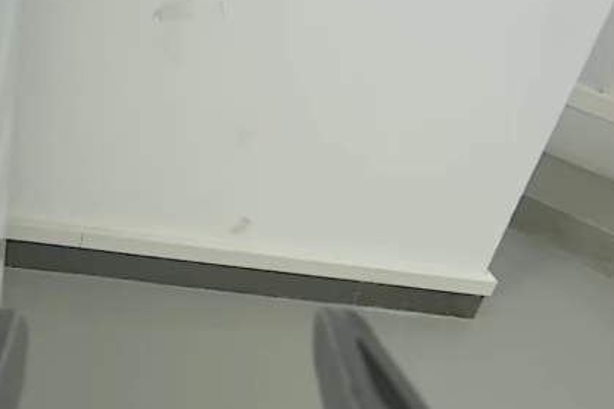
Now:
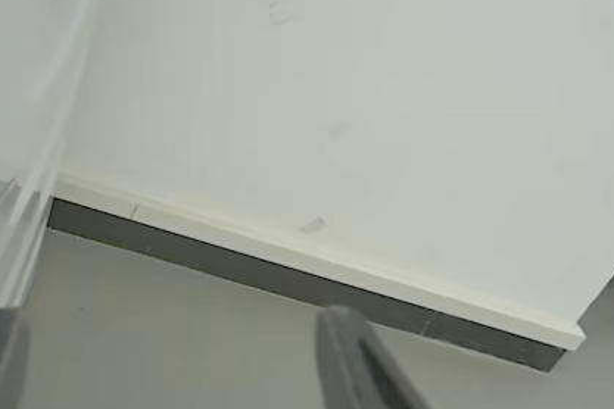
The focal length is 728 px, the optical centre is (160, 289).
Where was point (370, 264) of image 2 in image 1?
[295, 250]
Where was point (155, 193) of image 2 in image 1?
[96, 221]
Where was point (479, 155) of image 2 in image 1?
[367, 141]
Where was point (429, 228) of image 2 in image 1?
[339, 211]
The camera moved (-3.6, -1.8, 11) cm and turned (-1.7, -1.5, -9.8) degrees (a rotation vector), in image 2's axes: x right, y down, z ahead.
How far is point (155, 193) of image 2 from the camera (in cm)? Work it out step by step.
Match in image 1: (96, 221)
Lens distortion: small
With the camera's turn undone = (96, 221) rotated by (1.7, 1.5, 9.8) degrees = (129, 191)
Parallax in x = 129 − 155 = -26 px
Pixels from centre = 129 − 160 = -31 px
Depth = (focal length × move right − pixels from centre × move ahead) / parallax = (728 × (-3.6) − (-31) × 11) / (-26) = (-2620.8 − (-341)) / (-26) = -2279.8 / (-26) = 87.7 cm
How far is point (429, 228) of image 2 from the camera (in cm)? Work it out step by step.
Match in image 1: (339, 211)
Lens distortion: small
With the camera's turn undone = (339, 211) rotated by (1.7, 1.5, 9.8) degrees = (372, 222)
Parallax in x = 372 − 429 = -57 px
Pixels from centre = 372 − 160 = 212 px
Depth = (focal length × move right − pixels from centre × move ahead) / parallax = (728 × (-3.6) − 212 × 11) / (-57) = (-2620.8 − 2332) / (-57) = -4952.8 / (-57) = 86.9 cm
